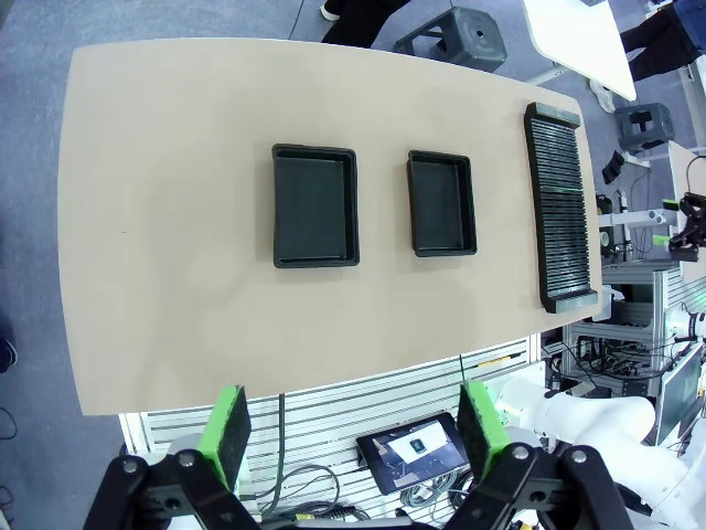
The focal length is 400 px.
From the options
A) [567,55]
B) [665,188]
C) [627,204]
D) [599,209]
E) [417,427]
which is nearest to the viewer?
[417,427]

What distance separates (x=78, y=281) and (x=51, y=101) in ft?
3.875

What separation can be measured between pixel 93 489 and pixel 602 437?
1.726 m

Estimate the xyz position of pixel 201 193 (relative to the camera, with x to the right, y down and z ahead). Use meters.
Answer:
(-0.230, -0.115, 0.565)

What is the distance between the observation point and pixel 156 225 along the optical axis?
0.539 meters

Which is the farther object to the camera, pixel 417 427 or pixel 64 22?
pixel 64 22

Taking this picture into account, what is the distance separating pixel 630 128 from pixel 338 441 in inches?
120.89

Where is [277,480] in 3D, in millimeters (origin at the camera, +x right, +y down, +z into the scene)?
(-149, 415, 699)

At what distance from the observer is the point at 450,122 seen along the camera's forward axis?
29.12 inches

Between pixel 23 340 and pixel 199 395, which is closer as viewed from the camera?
pixel 199 395

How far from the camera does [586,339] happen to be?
195.3 cm

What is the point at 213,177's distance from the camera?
572mm

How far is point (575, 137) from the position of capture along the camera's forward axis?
86.9 cm

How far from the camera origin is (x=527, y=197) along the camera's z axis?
2.697 ft

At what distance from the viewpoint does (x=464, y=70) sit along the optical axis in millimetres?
758

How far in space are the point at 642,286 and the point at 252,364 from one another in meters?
2.092

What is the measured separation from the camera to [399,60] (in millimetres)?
696
